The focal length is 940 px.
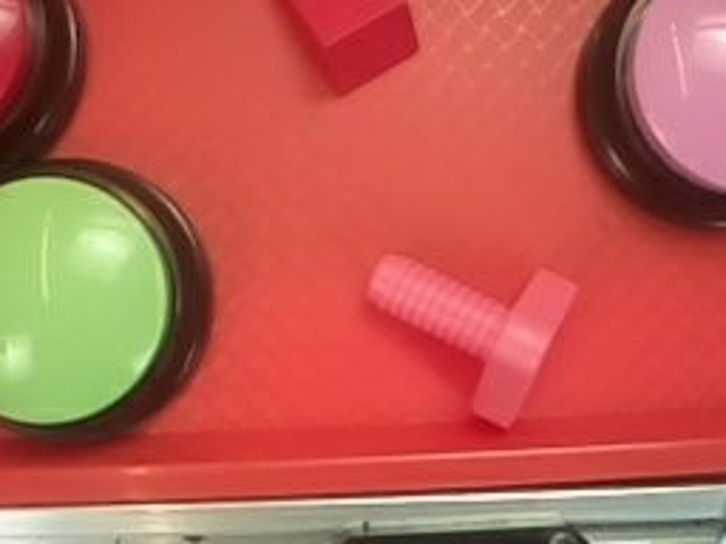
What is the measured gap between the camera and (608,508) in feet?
1.011

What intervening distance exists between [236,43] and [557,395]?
0.521 ft

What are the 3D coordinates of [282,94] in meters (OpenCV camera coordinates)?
(-0.027, -0.059, 0.314)

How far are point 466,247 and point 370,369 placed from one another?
2.03 inches

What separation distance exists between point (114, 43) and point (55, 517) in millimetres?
161

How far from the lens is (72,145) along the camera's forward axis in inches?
12.45

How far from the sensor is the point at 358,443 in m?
0.304

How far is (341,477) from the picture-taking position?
300 millimetres

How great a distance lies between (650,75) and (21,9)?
0.197m

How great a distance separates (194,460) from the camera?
11.92 inches

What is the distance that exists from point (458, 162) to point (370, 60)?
4.5 centimetres

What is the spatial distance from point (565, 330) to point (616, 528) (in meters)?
0.068

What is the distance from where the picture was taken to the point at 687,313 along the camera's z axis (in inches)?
12.25

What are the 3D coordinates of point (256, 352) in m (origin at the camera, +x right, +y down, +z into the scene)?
(-0.035, 0.027, 0.311)

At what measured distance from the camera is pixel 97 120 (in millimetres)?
316

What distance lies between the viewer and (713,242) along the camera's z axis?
1.023 feet

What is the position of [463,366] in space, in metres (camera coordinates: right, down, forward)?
(0.033, 0.032, 0.311)

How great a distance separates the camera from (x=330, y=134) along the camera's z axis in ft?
1.030
